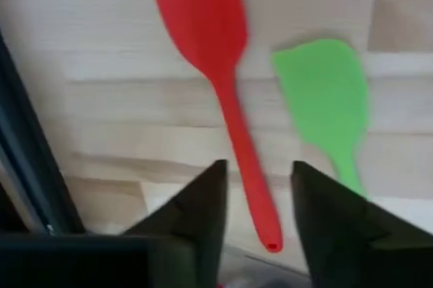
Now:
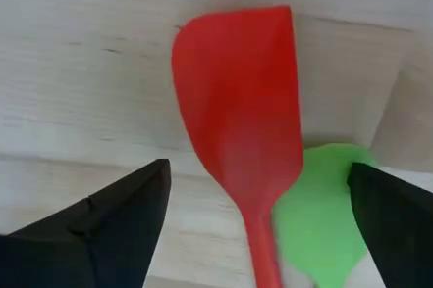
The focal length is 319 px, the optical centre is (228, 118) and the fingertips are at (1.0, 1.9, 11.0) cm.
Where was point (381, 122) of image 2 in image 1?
[372, 16]
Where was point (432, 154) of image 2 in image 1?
[419, 36]
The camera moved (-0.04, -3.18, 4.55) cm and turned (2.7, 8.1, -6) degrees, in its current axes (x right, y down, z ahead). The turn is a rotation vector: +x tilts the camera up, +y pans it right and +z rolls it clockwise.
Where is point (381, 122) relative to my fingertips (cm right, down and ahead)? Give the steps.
Match in image 1: (372, 16)
Lens distortion: small
With the camera's turn undone = (372, 16) rotated by (-2.7, -8.1, 6) degrees = (328, 49)
Disparity in y = 49 - 122 = -73 px
Pixels from centre = 49 - 118 = -69 px
Depth = (focal length · move down - pixels from centre · move ahead) / disparity = (319 · (-3.18) - (-69) · 4.55) / (-73) = (-1014.42 - (-313.95)) / (-73) = -700.47 / (-73) = 9.6 cm
Right of the camera = (x - centre x) · depth / focal length = (381 - 228) · 9.6 / 319 = 4.6 cm
Down from the camera = (y - centre y) · depth / focal length = (122 - 118) · 9.6 / 319 = 0.1 cm
From the fingertips = (right, down, depth) - fingertips = (4.6, 0.1, 9.6) - (1.0, 1.9, 11.0) = (3.6, -1.8, -1.4) cm
Between the fingers? no
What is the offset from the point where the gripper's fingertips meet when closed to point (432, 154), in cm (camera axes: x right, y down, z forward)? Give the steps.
Match in image 1: (419, 36)
Lens distortion: small
With the camera's turn undone = (419, 36) rotated by (-2.7, -8.1, 6) degrees = (367, 73)
Disparity in y = 73 - 154 = -81 px
Pixels from centre = 73 - 118 = -45 px
Depth = (focal length · move down - pixels from centre · move ahead) / disparity = (319 · (-3.18) - (-45) · 4.55) / (-81) = (-1014.42 - (-204.75)) / (-81) = -809.67 / (-81) = 10.0 cm
Right of the camera = (x - centre x) · depth / focal length = (432 - 228) · 10.0 / 319 = 6.4 cm
Down from the camera = (y - centre y) · depth / focal length = (154 - 118) · 10.0 / 319 = 1.1 cm
From the fingertips = (right, down, depth) - fingertips = (6.4, 1.1, 10.0) - (1.0, 1.9, 11.0) = (5.4, -0.8, -1.0) cm
Between the fingers? no
